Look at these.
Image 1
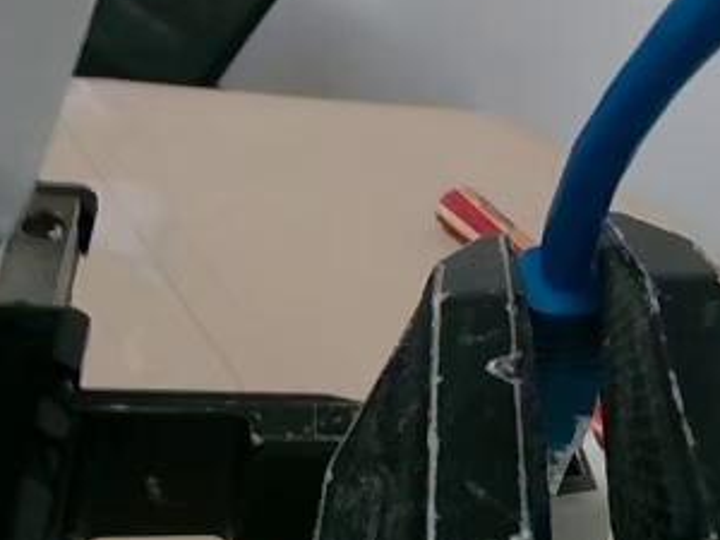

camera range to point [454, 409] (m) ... 0.068
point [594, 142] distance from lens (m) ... 0.077
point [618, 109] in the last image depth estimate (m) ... 0.074
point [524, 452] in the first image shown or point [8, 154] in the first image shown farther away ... point [8, 154] in the first image shown
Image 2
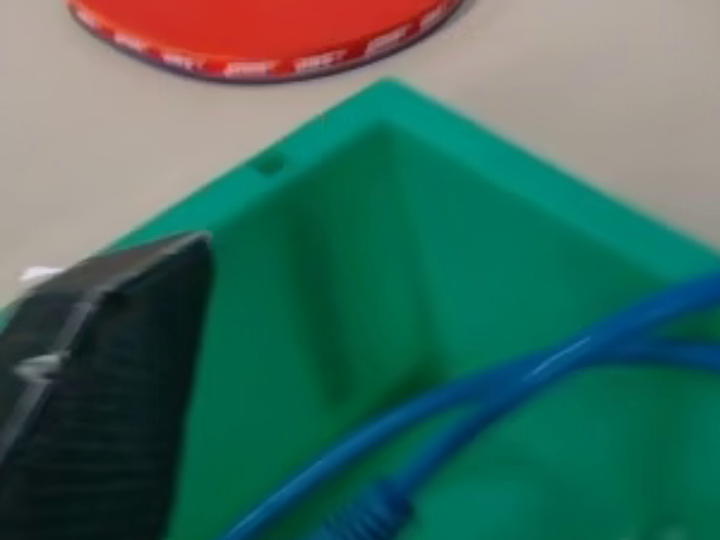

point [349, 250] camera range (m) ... 0.188
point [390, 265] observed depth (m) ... 0.196
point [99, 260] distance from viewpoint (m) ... 0.090
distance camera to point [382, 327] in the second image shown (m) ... 0.202
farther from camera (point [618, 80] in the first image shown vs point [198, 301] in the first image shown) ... point [198, 301] in the first image shown
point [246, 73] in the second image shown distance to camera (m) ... 0.331
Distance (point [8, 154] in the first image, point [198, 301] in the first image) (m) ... 0.372
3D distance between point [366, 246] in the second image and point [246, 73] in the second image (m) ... 0.161
